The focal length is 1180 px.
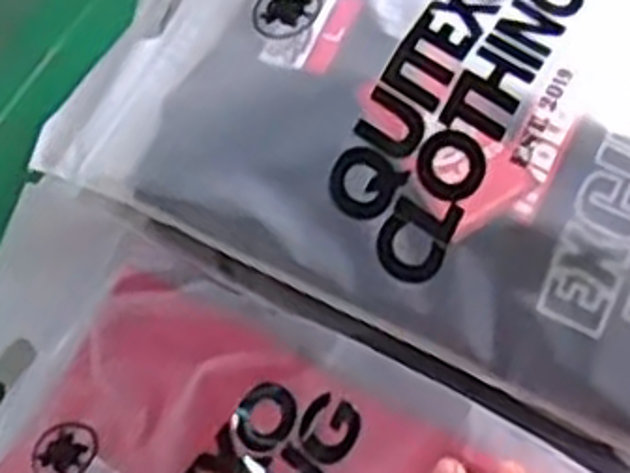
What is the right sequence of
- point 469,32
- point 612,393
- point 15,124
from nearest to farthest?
point 612,393 < point 469,32 < point 15,124

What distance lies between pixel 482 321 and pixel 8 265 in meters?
0.264

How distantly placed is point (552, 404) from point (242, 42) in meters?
0.231

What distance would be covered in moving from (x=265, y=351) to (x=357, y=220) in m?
0.092

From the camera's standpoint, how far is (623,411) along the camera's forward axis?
517mm

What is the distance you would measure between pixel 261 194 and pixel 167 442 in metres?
0.129

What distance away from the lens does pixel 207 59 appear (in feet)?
1.928

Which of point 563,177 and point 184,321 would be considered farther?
point 184,321

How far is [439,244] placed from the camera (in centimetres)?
54.0

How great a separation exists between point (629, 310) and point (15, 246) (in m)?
0.323

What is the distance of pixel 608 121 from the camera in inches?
21.58

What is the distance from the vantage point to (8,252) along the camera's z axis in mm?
638

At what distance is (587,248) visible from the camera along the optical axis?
1.747 ft

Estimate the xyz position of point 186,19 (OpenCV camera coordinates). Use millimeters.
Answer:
(-67, -113, 607)

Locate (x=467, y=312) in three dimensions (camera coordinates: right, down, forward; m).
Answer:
(0.069, 0.034, 0.535)

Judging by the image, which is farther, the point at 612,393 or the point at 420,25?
the point at 420,25

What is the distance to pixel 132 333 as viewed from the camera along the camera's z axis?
611 millimetres

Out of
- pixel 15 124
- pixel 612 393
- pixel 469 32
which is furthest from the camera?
pixel 15 124

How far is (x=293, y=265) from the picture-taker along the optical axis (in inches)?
21.73

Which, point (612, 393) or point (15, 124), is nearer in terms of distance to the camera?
point (612, 393)

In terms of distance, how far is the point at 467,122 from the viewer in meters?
0.550

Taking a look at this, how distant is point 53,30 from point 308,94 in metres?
0.285

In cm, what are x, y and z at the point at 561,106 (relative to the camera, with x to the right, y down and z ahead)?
(11.7, -6.2, 55.1)
